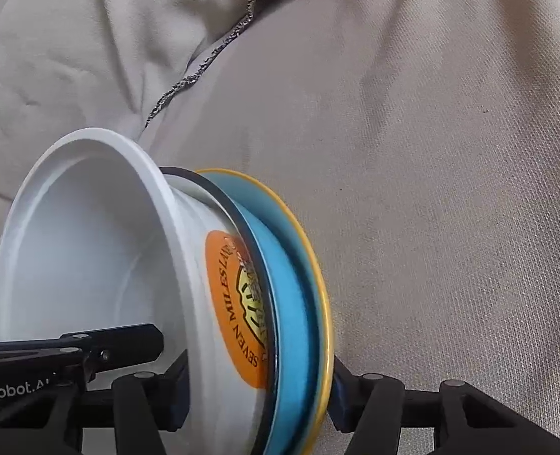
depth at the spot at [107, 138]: 102 millimetres.
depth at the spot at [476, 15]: 180 millimetres.
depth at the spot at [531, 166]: 141 millimetres.
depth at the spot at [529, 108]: 146 millimetres.
